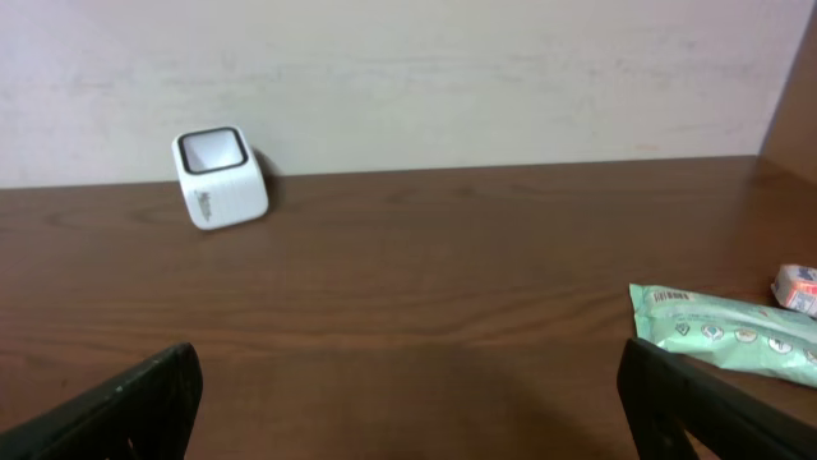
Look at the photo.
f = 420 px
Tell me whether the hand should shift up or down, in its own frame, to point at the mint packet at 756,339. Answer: Down.
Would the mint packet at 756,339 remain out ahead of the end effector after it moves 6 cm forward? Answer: Yes.
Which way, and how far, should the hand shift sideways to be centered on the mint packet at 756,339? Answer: Right 9.5 in.
